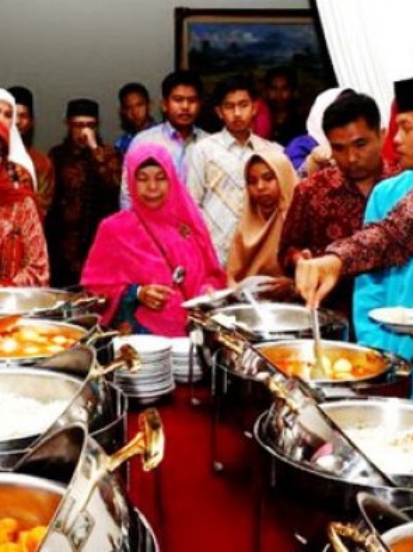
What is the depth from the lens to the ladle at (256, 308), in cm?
227.1
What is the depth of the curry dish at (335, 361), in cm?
188.3
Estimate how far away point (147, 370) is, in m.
2.018
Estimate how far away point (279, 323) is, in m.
2.234
